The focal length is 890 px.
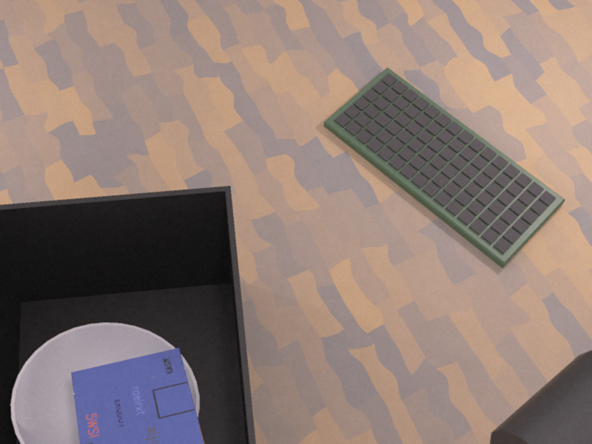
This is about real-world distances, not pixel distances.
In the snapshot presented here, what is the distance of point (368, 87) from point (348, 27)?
12.0 cm

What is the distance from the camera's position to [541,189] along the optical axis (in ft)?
3.73

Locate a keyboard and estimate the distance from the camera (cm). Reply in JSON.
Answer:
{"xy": [445, 166], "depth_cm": 115.1}

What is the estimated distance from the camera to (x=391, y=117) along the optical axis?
118.2 cm

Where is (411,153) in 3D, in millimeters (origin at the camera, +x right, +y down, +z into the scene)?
(150, -89, 1155)

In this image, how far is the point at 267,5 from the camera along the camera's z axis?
1.29 m

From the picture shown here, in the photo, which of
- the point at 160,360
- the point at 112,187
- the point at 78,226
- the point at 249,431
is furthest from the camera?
the point at 112,187

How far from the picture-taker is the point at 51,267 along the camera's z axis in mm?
981

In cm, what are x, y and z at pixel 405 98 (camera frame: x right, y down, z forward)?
(14.8, -16.6, 119.9)

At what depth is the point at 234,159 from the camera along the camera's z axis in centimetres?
116.0

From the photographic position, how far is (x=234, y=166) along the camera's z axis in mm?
1155

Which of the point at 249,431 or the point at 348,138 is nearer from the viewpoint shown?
the point at 249,431

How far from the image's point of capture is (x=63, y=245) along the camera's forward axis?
3.082ft

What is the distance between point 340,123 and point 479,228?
0.748 feet

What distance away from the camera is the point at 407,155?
115.3 centimetres

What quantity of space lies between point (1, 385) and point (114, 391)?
0.643 feet

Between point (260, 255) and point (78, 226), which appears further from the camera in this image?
point (260, 255)

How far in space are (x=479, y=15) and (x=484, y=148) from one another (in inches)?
9.59
